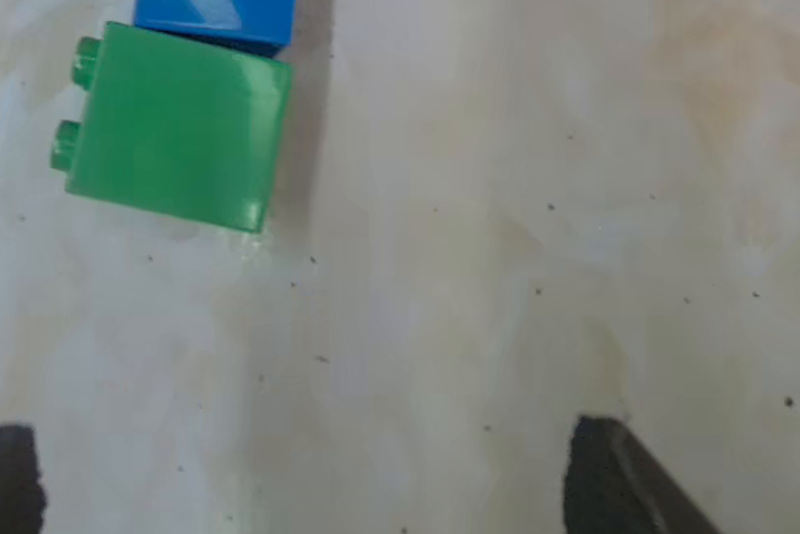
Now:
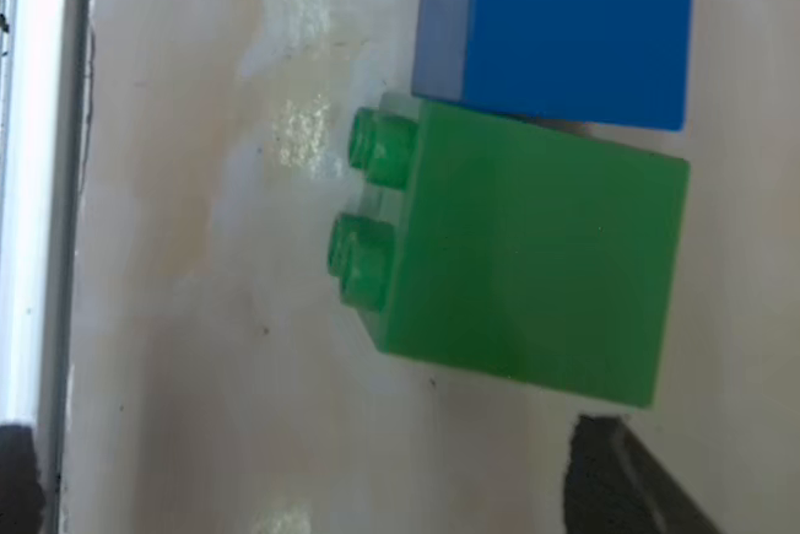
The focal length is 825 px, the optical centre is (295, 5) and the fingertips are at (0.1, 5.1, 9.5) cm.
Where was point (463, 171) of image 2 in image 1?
[128, 70]
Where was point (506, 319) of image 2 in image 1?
[154, 172]
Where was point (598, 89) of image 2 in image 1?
[229, 14]
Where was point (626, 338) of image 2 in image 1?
[234, 182]
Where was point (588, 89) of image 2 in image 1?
[222, 14]
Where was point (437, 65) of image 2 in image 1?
[136, 9]
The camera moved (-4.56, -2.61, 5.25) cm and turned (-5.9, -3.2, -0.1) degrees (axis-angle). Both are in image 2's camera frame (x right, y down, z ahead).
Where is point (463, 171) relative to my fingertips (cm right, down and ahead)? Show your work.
In image 1: (128, 70)
Lens distortion: small
Corrected for the turn = (128, 70) rotated by (5.9, 3.2, 0.1) degrees = (176, -16)
Parallax in x = 176 - 463 = -287 px
Pixels from centre = 176 - 295 = -119 px
Depth = (focal length * move right - pixels from centre * move ahead) / parallax = (825 * (-4.56) - (-119) * 5.25) / (-287) = (-3762 - (-624.75)) / (-287) = -3137.25 / (-287) = 10.9 cm
Right of the camera ≈ 2.2 cm
Down from the camera ≈ 2.0 cm
From the fingertips = (right, down, depth) - fingertips = (2.2, 2.0, 10.9) - (0.1, 5.1, 9.5) = (2.1, -3.1, 1.4) cm
Between the fingers? no
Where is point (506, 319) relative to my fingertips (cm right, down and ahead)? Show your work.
In image 1: (154, 172)
Lens distortion: small
Corrected for the turn = (154, 172) rotated by (5.9, 3.2, 0.1) degrees = (203, 84)
Parallax in x = 203 - 506 = -303 px
Pixels from centre = 203 - 295 = -92 px
Depth = (focal length * move right - pixels from centre * move ahead) / parallax = (825 * (-4.56) - (-92) * 5.25) / (-303) = (-3762 - (-483)) / (-303) = -3279 / (-303) = 10.8 cm
Right of the camera ≈ 2.8 cm
Down from the camera ≈ 3.8 cm
From the fingertips = (right, down, depth) - fingertips = (2.8, 3.8, 10.8) - (0.1, 5.1, 9.5) = (2.7, -1.3, 1.3) cm
Between the fingers? no
